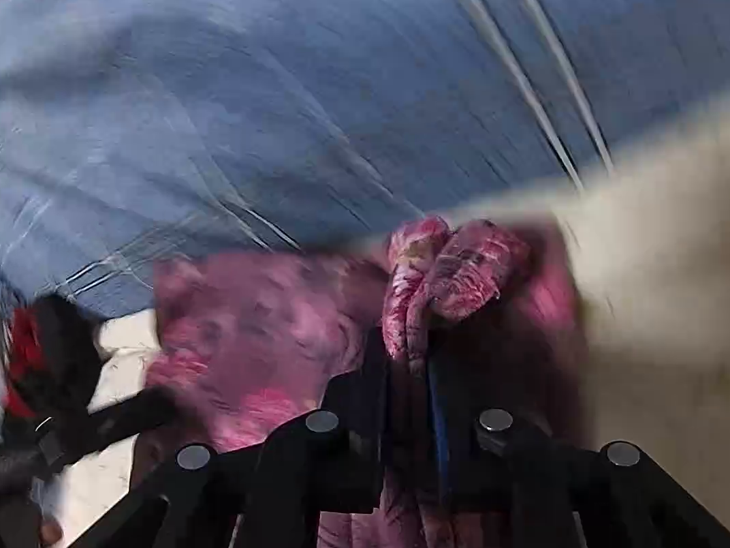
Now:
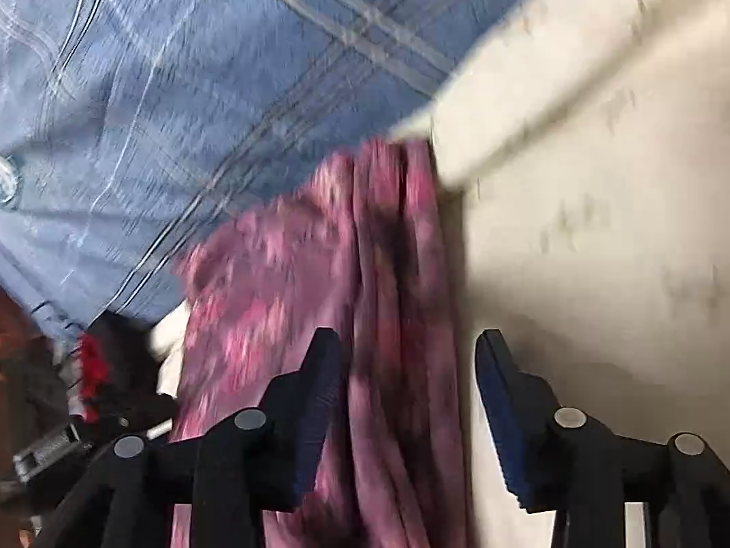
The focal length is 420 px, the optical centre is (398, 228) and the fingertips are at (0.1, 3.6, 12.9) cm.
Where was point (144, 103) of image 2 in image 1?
[185, 73]
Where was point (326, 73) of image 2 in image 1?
[457, 110]
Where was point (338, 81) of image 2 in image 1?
[465, 123]
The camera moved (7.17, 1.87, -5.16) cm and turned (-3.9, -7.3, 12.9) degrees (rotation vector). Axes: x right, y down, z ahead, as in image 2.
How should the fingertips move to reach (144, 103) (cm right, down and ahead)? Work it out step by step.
Same point in image 1: (185, 73)
Lens distortion: too large to triangulate
Estimated depth ≈ 24.2 cm
Right of the camera ≈ -17.5 cm
Down from the camera ≈ -8.6 cm
Offset = (right, down, depth) - fingertips = (-17.5, -8.6, 24.2) - (0.1, 3.6, 12.9) = (-17.6, -12.2, 11.3) cm
Would the fingertips close on that exact spot? no
